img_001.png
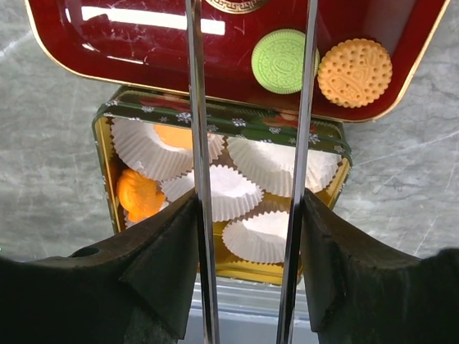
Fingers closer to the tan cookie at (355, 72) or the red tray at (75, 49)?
the tan cookie
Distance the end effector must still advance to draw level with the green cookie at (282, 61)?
0.101 metres
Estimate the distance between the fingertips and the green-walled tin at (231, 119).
0.073 metres
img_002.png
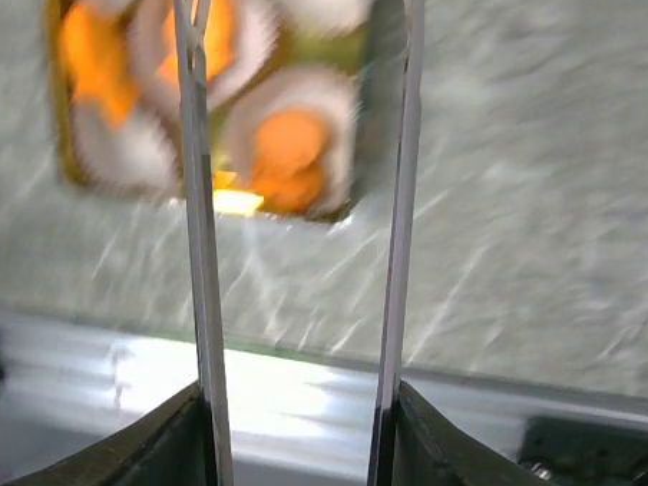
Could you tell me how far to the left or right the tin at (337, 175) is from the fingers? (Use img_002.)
0.013 metres right
